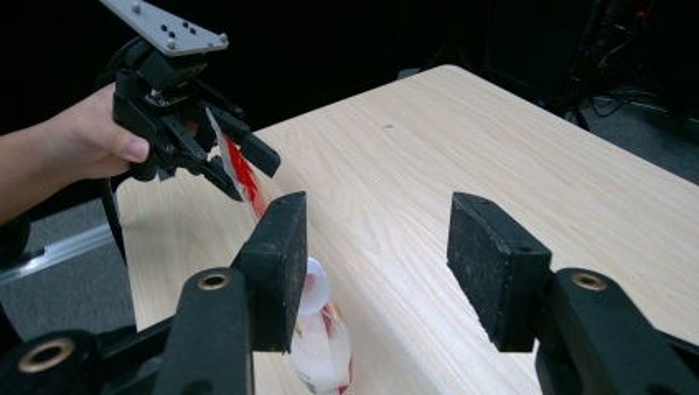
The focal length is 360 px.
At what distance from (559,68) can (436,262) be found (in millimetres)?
1396

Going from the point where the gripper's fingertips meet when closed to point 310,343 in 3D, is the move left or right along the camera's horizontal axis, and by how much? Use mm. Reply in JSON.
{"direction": "left", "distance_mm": 32}

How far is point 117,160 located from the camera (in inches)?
12.24

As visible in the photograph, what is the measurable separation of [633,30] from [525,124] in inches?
60.07

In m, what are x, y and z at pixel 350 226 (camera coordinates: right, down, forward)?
(0.002, 0.033, 0.402)

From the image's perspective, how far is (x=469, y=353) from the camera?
295 mm

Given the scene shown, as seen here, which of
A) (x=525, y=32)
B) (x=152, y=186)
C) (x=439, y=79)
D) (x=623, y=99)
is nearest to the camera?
(x=152, y=186)

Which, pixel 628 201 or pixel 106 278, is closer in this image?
pixel 628 201

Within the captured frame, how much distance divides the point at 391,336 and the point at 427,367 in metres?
0.038

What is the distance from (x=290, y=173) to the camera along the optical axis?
1.554ft

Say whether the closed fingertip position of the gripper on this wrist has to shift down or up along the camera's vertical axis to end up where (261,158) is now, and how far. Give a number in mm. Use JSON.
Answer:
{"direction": "up", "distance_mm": 41}

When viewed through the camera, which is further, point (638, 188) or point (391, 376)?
point (638, 188)

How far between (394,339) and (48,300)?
4.003 feet

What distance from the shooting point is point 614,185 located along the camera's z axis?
419 millimetres

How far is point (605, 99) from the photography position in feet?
5.234

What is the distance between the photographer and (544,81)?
1451mm

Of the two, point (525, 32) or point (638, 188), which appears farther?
point (525, 32)

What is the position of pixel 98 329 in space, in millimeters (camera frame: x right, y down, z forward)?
(-695, 369, 985)

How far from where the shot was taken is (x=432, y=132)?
0.517m

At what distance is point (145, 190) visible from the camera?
0.471m

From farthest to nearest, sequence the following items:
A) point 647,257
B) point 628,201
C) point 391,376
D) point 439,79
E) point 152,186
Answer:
point 439,79
point 152,186
point 628,201
point 647,257
point 391,376

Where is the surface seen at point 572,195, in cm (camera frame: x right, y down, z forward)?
(25.9, -0.2, 41.2)

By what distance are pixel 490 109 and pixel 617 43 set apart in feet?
5.006

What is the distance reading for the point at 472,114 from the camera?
1.783ft

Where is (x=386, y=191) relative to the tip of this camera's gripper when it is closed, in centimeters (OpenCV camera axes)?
(3.7, -1.3, 32.5)

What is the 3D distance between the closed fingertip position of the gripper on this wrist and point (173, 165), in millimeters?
221

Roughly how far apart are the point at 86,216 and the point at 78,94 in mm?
557
